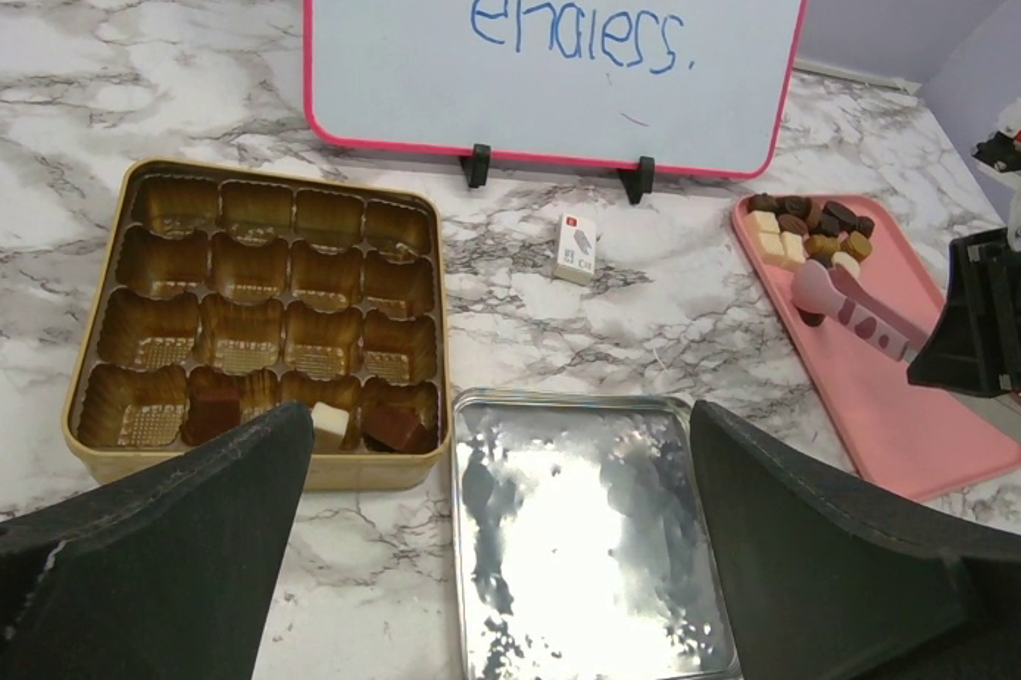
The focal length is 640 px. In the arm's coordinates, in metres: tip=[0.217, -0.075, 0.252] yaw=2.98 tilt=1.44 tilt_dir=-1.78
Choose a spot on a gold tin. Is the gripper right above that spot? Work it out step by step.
Gold tin: pixel (269, 296)
Going straight down, the gripper lands at: (369, 598)
Gap right in the picture ≈ -0.084 m
Gap up in the picture ≈ 0.166 m
Picture right, in the arm's axes = (cos(yaw), sin(yaw)) = (cos(2.98), sin(2.98)) = (-0.987, 0.161)
Picture up, in the arm's axes = (-sin(yaw), cos(yaw)) = (-0.161, -0.987)
Move = gap right × picture right + gap up × picture up = -0.084 × (-0.987, 0.161) + 0.166 × (-0.161, -0.987) = (0.056, -0.177) m
New position = tip + move = (0.217, -0.075) + (0.056, -0.177) = (0.273, -0.252) m
Distance to move = √(0.056² + (-0.177)²) = 0.186 m
Lined up (within 0.02 m)? 0.186 ≥ 0.02, so no
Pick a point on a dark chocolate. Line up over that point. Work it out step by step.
Dark chocolate: pixel (396, 433)
Going straight down, the gripper lands at: (369, 598)
Gap right in the picture ≈ 0.000 m
Gap up in the picture ≈ 0.081 m
Picture right, in the arm's axes = (cos(yaw), sin(yaw)) = (cos(2.98), sin(2.98)) = (-0.987, 0.161)
Picture up, in the arm's axes = (-sin(yaw), cos(yaw)) = (-0.161, -0.987)
Move = gap right × picture right + gap up × picture up = 0.000 × (-0.987, 0.161) + 0.081 × (-0.161, -0.987) = (-0.013, -0.080) m
New position = tip + move = (0.217, -0.075) + (-0.013, -0.080) = (0.204, -0.155) m
Distance to move = √((-0.013)² + (-0.080)²) = 0.081 m
Lined up before the move (within 0.02 m)? 0.081 ≥ 0.02, so no
